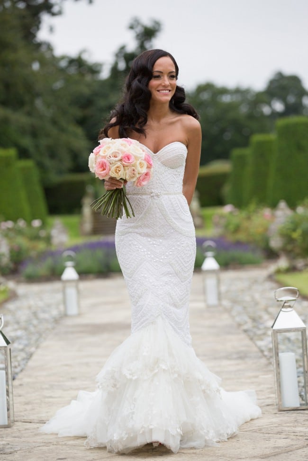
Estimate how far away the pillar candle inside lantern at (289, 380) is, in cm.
434.8
